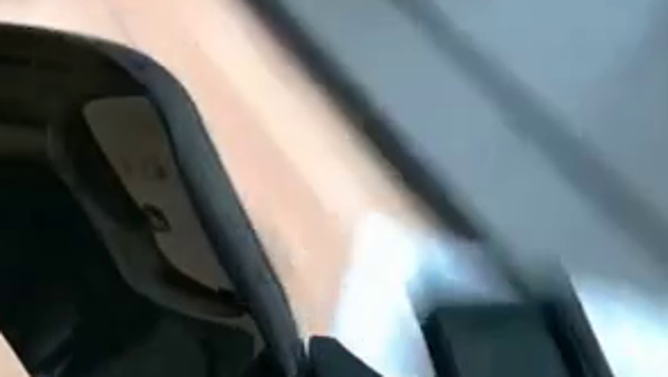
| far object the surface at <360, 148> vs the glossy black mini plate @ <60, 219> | the surface at <360, 148> |
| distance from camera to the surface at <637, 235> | 6.1 feet |
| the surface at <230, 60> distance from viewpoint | 2.1 feet |
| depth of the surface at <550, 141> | 6.6 feet |
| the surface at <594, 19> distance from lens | 8.0 feet |
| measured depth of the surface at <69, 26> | 2.0 feet |
